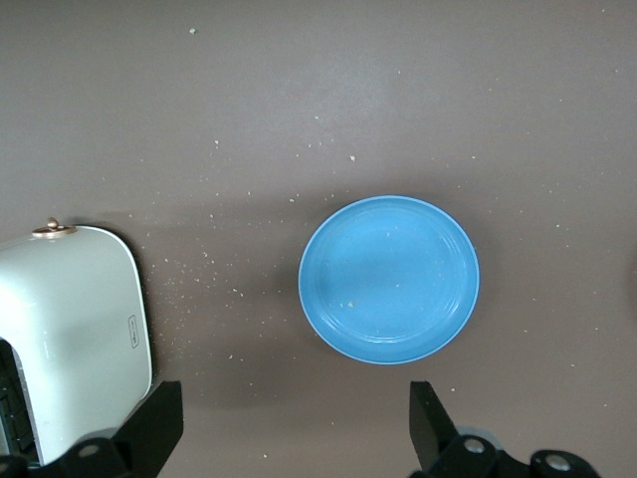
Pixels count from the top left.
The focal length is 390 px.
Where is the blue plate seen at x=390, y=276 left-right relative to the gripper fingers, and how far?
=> Right 8.8 cm
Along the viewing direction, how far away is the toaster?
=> About 33.8 cm
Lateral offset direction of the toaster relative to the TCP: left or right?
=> Left
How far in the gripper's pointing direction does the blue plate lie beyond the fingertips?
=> About 27.9 cm
